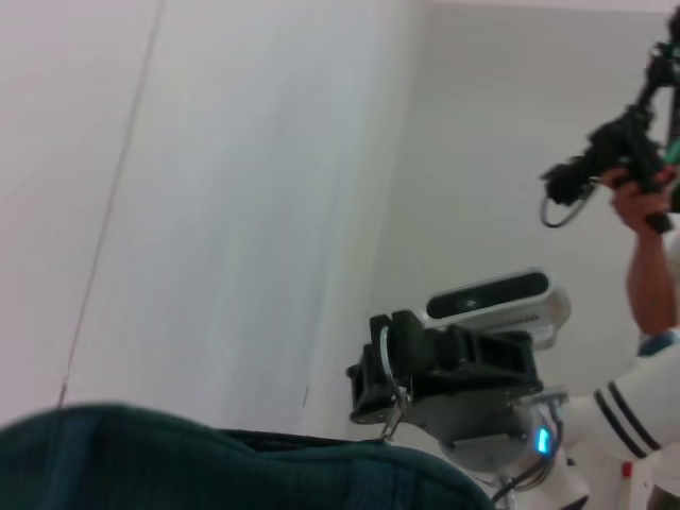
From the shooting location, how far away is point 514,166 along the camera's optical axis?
5.306 ft

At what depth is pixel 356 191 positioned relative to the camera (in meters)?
1.381

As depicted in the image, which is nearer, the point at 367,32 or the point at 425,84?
the point at 367,32

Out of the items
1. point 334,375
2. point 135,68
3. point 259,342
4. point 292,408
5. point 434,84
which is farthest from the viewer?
point 434,84

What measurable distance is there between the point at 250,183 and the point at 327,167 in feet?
1.029

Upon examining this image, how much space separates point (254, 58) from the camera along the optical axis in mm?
868

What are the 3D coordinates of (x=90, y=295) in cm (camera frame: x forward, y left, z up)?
(63.2, 23.5, -3.7)

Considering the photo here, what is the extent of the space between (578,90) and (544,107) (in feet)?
0.292

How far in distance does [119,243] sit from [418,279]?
1.037 metres

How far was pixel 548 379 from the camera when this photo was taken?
1.504 meters

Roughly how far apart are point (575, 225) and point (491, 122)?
0.333 m

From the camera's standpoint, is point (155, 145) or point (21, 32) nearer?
point (21, 32)

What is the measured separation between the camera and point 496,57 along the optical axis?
167.6 cm

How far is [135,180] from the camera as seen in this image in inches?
26.32

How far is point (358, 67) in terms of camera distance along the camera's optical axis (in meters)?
1.276

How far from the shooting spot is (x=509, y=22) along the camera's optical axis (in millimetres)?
1682

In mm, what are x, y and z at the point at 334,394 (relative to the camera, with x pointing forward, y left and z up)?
(1433, -1, -303)

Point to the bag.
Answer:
(213, 462)
